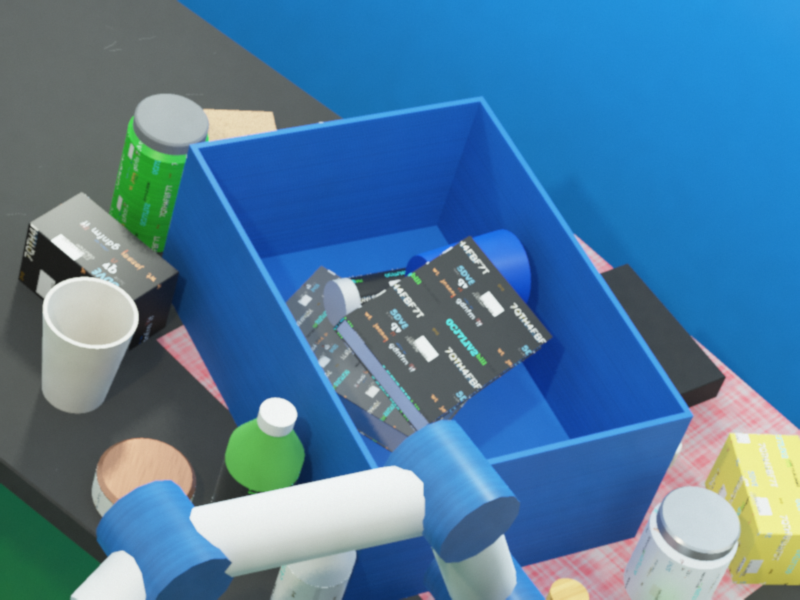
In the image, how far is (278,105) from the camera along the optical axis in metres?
2.62

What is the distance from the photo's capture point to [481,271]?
233.0cm

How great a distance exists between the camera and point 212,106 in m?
2.60

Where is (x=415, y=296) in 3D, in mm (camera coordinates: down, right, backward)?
(-3, 13, -2282)

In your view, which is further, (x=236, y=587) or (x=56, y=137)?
(x=56, y=137)

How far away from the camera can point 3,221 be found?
2.43 metres

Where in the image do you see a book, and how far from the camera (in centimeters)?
(442, 333), 227.6 centimeters

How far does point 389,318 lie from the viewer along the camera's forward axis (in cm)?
225.7

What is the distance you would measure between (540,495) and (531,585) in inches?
5.83

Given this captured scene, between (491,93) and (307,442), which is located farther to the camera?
(491,93)

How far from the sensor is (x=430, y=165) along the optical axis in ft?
8.13

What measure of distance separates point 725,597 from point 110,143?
2.404ft

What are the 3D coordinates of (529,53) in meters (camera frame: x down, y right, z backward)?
(-0.271, 0.142, -2.883)

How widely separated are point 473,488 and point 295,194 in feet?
1.98

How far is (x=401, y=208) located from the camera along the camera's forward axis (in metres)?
2.51

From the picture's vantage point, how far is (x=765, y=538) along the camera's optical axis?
228.9 centimetres

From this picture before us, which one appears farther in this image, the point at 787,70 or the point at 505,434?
the point at 787,70

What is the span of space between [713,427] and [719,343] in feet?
1.55
